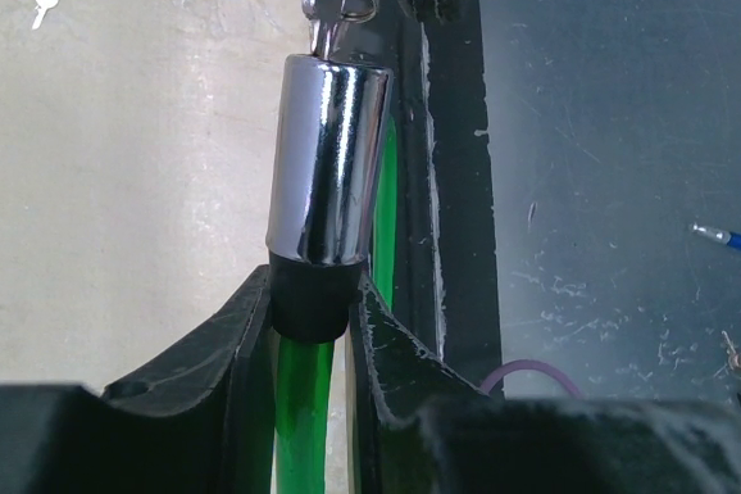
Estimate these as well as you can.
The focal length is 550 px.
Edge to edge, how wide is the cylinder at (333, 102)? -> Roughly 0.020 m.
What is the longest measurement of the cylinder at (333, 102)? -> Roughly 0.039 m.
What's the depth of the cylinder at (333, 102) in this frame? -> Roughly 0.103 m.
